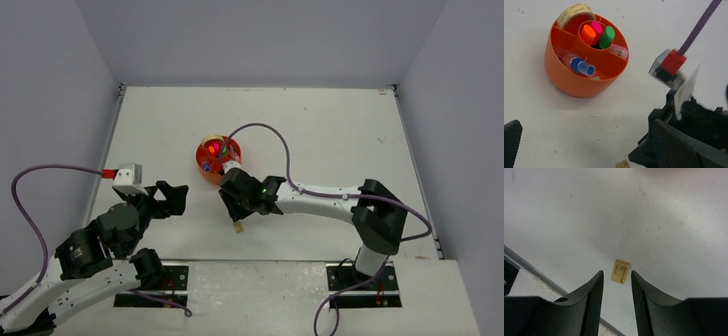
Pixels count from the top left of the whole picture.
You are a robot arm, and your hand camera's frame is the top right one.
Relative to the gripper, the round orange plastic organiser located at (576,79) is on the left.
